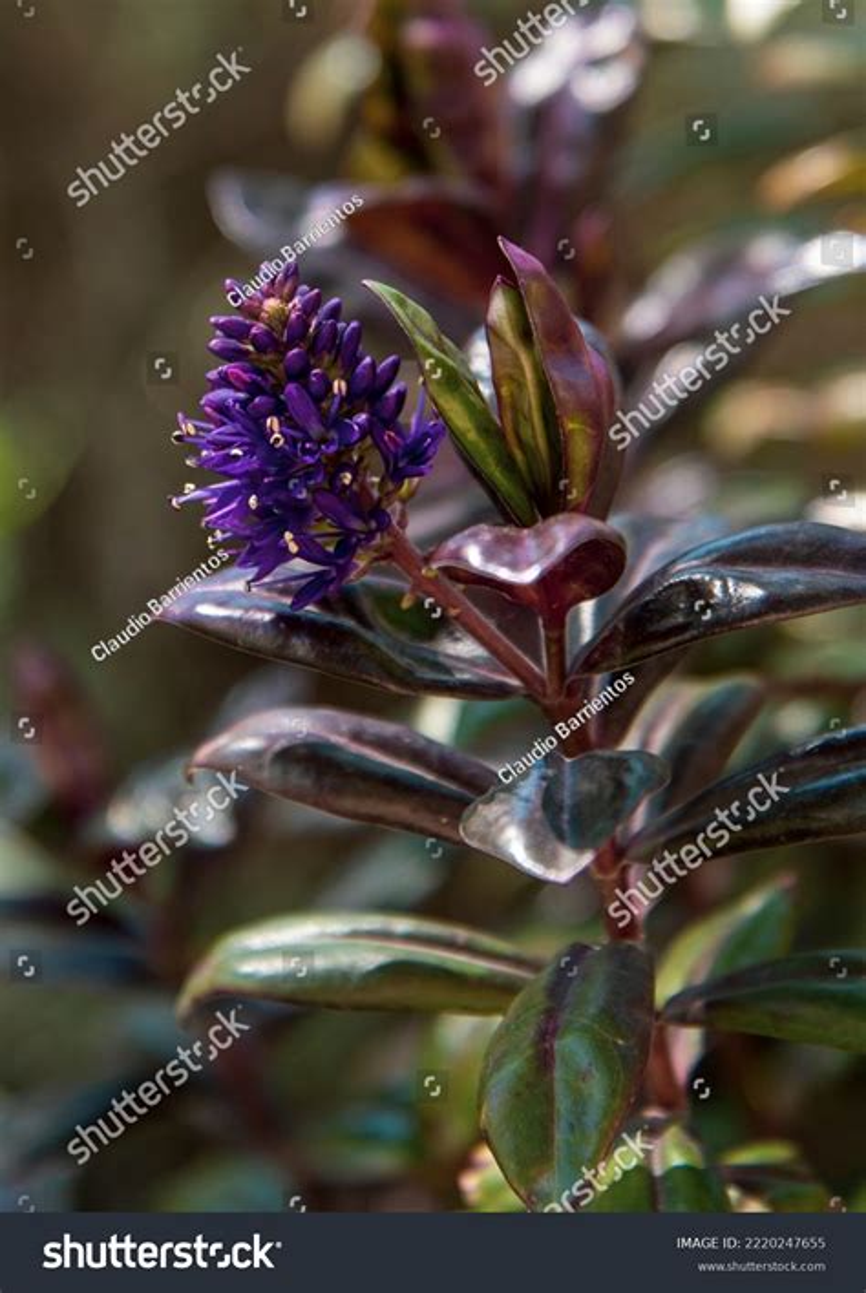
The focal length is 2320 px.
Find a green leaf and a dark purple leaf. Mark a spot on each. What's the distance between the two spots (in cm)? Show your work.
Green leaf: pixel (360, 967), depth: about 33.9 cm
Dark purple leaf: pixel (326, 641), depth: about 31.9 cm
Difference across the image: about 4.8 cm
Depth difference = 33.9 - 31.9 = 2.0 cm
Distance = sqrt(difference across the image^2 + depth difference^2) = sqrt(4.8^2 + 2.0^2) = 5.2 cm
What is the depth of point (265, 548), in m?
0.302
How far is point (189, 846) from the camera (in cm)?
46.6
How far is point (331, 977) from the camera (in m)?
0.337
